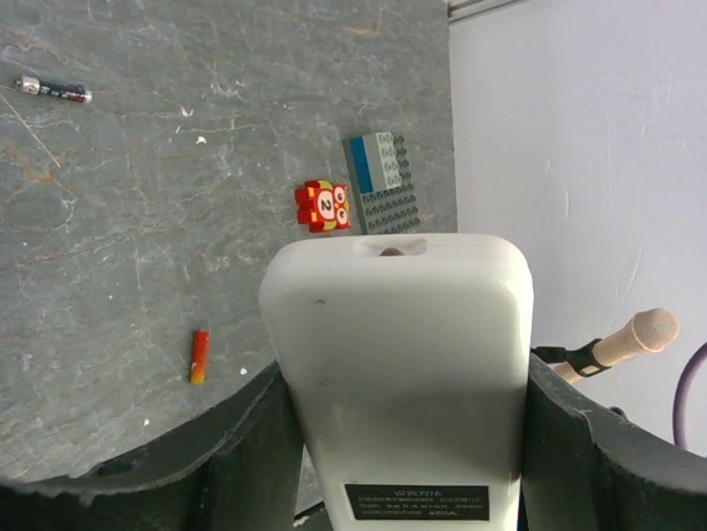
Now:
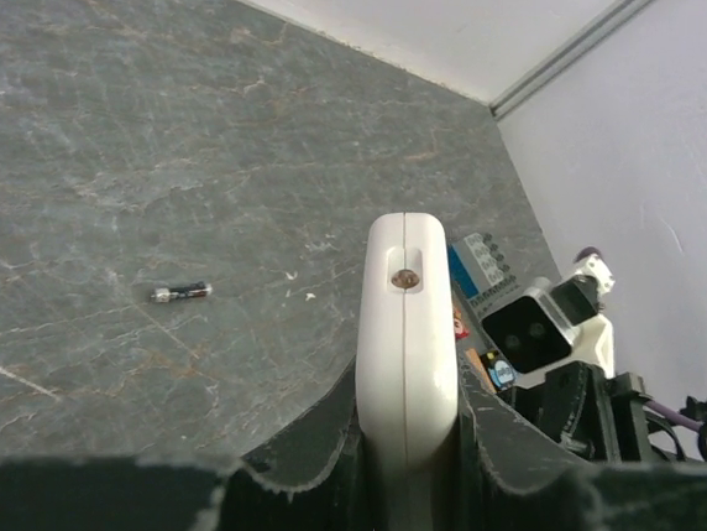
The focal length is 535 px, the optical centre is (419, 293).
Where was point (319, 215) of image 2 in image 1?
[233, 57]
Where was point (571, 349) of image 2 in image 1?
hidden
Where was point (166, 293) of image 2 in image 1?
[35, 85]
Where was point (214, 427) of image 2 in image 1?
[62, 243]
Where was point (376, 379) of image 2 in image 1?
moved
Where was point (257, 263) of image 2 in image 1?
[151, 85]
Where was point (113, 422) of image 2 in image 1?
out of view
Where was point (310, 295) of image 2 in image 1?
[202, 139]
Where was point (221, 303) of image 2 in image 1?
[99, 116]
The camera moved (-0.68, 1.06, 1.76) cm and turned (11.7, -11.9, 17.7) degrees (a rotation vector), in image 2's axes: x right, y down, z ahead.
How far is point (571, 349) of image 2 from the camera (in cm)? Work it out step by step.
In image 1: hidden, so can't triangulate
Depth by eye ~ 27.9 cm
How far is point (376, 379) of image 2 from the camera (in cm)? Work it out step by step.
In image 1: it moved, so can't triangulate
Depth by eye ~ 8.8 cm
